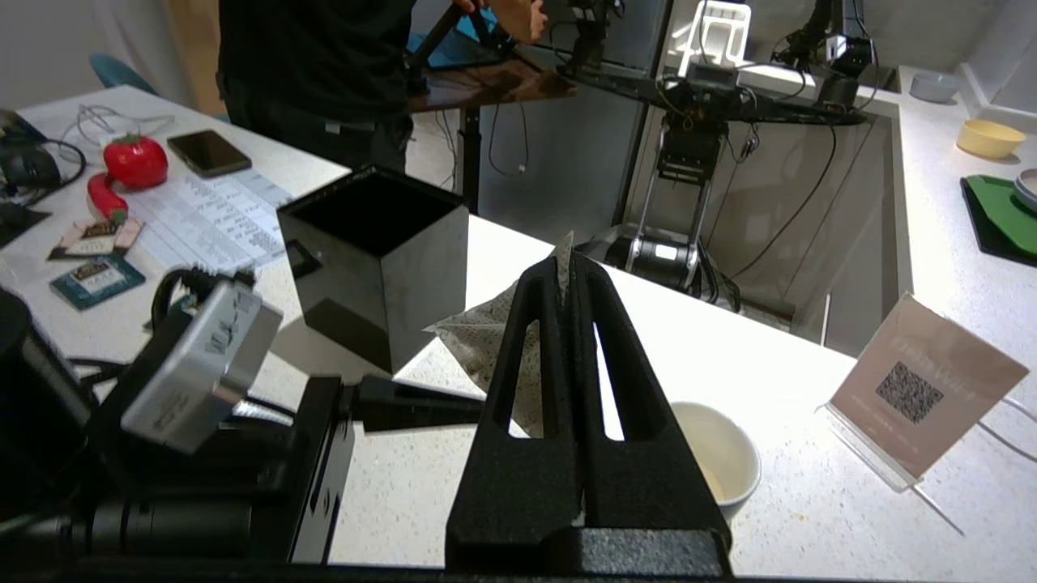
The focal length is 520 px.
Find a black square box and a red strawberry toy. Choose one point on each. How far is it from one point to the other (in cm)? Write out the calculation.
Black square box: at (374, 258), depth ≈ 44.6 cm
Red strawberry toy: at (134, 159), depth ≈ 75.4 cm
Offset across the image ≈ 47.1 cm
Depth offset = 75.4 - 44.6 = 30.8 cm
Straight-line distance = √(offset across the image² + depth offset²) = √(47.1² + 30.8²) = 56.3 cm
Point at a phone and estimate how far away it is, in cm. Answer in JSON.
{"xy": [210, 152], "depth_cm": 86.6}
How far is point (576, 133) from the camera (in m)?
1.52
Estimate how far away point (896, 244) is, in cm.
87.6
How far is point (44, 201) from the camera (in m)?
0.75
